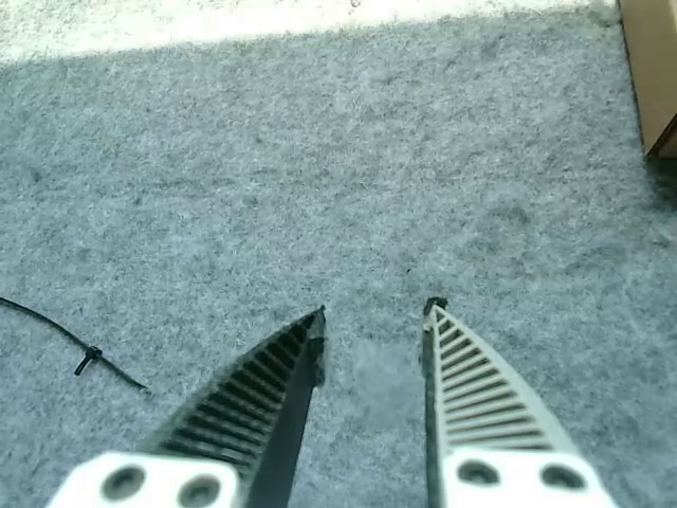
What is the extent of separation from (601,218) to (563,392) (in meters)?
0.07

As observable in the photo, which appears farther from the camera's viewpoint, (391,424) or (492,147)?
(492,147)

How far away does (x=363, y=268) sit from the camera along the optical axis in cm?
20.3

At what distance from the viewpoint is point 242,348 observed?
0.20m

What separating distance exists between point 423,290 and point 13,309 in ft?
0.65

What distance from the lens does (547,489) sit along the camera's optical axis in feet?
0.23

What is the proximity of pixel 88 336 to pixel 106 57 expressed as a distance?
0.543ft

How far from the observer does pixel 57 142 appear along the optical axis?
0.27 metres

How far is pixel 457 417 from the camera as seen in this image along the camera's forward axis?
3.65 inches

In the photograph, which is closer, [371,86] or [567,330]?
[567,330]

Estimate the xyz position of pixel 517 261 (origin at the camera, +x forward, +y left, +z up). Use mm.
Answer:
(191, -72, -4)

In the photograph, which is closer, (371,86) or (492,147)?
(492,147)

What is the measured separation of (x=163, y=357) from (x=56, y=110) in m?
0.17

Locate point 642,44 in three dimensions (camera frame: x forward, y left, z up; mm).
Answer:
(192, -123, 84)

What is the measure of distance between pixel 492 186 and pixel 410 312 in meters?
0.07

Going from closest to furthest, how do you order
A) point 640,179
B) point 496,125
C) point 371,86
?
1. point 640,179
2. point 496,125
3. point 371,86

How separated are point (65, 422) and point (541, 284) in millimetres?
209

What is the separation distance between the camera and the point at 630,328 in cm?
17.5

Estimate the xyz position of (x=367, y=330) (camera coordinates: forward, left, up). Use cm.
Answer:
(19.4, -1.2, -3.2)

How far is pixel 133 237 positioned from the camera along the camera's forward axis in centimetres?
23.4

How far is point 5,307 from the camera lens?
0.24m

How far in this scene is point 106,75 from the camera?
0.28m

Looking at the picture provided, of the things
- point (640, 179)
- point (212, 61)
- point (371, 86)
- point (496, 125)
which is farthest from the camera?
point (212, 61)
